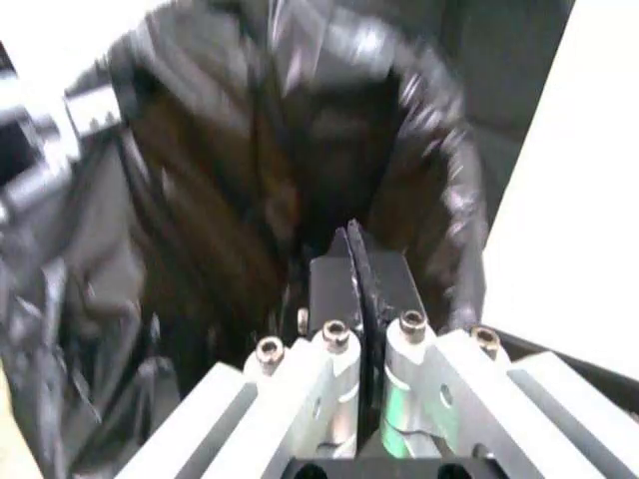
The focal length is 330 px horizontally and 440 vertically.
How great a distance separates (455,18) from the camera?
12.25 inches

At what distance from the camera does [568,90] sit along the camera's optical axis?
0.33 m

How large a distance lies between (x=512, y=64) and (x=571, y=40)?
6.7 cm

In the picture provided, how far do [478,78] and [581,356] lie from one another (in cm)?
39.4

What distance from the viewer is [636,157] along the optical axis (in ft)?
1.10

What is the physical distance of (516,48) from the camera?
0.29m

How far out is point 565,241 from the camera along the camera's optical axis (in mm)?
412

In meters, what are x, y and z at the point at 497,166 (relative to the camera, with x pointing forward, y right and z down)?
(0.353, 0.199, -0.062)

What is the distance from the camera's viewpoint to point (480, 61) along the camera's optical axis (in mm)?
314

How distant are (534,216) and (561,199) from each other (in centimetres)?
3.2

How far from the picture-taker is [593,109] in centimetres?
33.0

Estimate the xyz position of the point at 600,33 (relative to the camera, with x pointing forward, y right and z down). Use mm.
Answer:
(299, 265, -145)

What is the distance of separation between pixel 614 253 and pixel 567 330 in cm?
12.2

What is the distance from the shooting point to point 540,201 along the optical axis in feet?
1.30

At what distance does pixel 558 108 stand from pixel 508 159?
0.07 m

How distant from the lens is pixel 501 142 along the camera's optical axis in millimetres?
339

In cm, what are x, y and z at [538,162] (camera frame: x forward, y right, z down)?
(37.7, 26.2, -7.0)

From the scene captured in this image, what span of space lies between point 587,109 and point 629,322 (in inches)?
10.11
